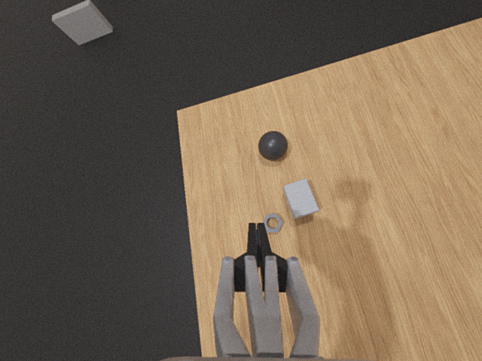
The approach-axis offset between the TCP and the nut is 16 centimetres.
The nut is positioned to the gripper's right.
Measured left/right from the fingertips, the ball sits 4 centimetres to the right.
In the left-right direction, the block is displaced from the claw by 8 centimetres to the right.
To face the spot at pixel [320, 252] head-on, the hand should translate 12 centimetres to the right and 13 centimetres down.
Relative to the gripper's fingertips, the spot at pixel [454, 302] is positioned 30 centimetres to the right, 16 centimetres down and 6 centimetres forward.
